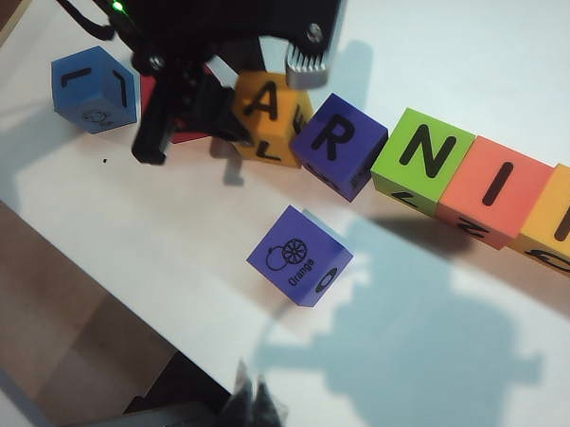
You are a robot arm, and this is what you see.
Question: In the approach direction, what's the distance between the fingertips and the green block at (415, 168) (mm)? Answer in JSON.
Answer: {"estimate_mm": 213}

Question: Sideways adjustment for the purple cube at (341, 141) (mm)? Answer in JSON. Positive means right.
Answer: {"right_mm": 39}

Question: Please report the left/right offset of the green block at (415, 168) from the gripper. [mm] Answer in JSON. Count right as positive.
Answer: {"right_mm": 88}

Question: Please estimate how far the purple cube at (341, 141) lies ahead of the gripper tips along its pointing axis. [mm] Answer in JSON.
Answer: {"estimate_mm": 237}

